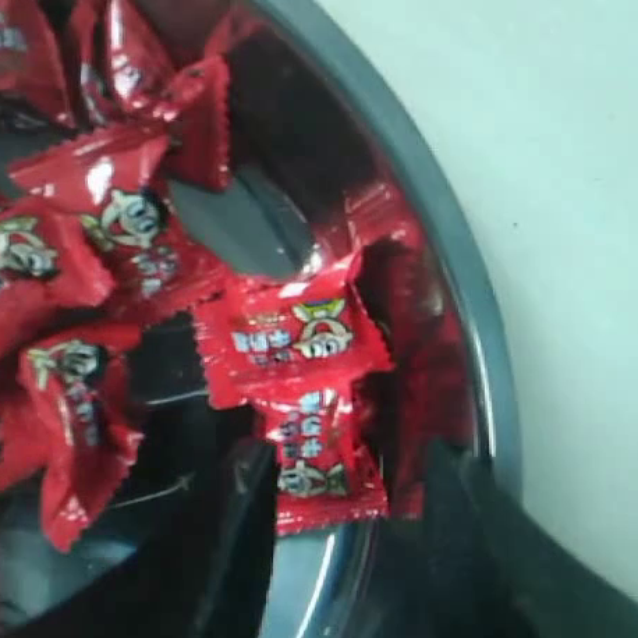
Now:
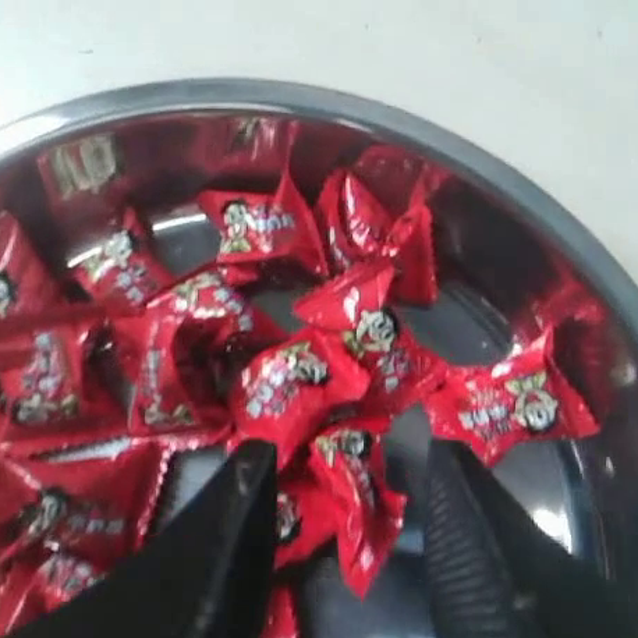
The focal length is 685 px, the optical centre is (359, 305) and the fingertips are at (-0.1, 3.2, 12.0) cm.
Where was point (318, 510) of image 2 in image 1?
[28, 433]
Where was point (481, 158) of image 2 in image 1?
[307, 10]
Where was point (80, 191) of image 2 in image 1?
out of view
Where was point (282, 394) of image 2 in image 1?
out of view
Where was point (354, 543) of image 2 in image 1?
[61, 488]
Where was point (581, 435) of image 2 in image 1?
[372, 371]
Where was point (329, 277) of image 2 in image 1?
[72, 134]
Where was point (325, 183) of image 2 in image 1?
out of view
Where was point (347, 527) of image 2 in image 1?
[57, 465]
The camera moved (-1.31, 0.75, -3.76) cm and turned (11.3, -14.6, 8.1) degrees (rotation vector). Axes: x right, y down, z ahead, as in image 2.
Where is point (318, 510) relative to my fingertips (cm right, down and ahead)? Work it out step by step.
In image 1: (28, 433)
Lens distortion: small
With the camera's turn undone = (28, 433) rotated by (-11.3, 14.6, -8.1) degrees = (240, 597)
Disparity in y = 597 - 510 = 87 px
Pixels from centre = 597 - 305 = 292 px
Depth = (focal length × move down - pixels from centre × move ahead) / disparity = (685 × 0.75 - 292 × (-3.76)) / 87 = (513.75 - (-1097.92)) / 87 = 1611.67 / 87 = 18.5 cm
Right of the camera = (x - centre x) × depth / focal length = (318 - 359) × 18.5 / 685 = -1.1 cm
Down from the camera = (y - centre y) × depth / focal length = (510 - 305) × 18.5 / 685 = 5.5 cm
Offset = (right, down, depth) - fingertips = (-1.1, 5.5, 18.5) - (-0.1, 3.2, 12.0) = (-1.0, 2.3, 6.5) cm
If I closed now, would that point be between the fingertips? no
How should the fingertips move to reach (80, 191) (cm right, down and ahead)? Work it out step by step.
In image 1: out of view, so can't triangulate
Depth ≈ 18.6 cm
Right of the camera = (x - centre x) × depth / focal length = (80 - 359) × 18.6 / 685 = -7.6 cm
Down from the camera = (y - centre y) × depth / focal length = (191 - 305) × 18.6 / 685 = -3.1 cm
Offset = (right, down, depth) - fingertips = (-7.6, -3.1, 18.6) - (-0.1, 3.2, 12.0) = (-7.5, -6.3, 6.6) cm
If I closed now, would that point be between the fingertips? no
